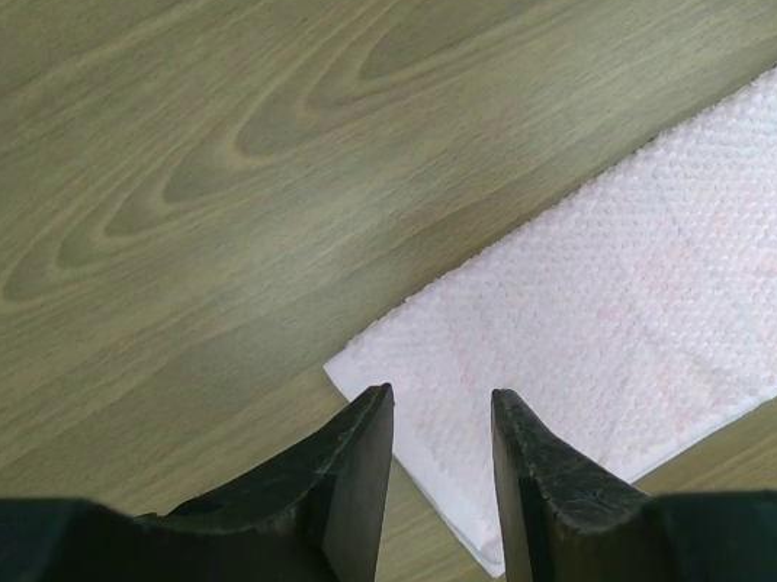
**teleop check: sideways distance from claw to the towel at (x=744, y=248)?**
The lateral move that lines the hand up with the towel at (x=744, y=248) is 0.125 m right.

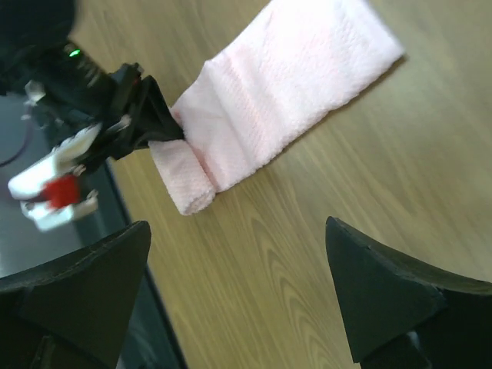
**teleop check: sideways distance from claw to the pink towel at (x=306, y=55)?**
The lateral move that lines the hand up with the pink towel at (x=306, y=55) is 0.055 m right.

